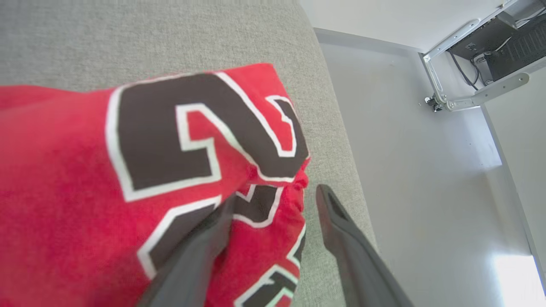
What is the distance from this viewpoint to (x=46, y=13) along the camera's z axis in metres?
0.14

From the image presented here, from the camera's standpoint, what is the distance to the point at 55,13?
144 millimetres

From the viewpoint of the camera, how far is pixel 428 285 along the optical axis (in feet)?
1.60

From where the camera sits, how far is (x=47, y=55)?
5.30 inches

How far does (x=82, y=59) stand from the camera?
0.14 meters

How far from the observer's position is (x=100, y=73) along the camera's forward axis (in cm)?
14.1
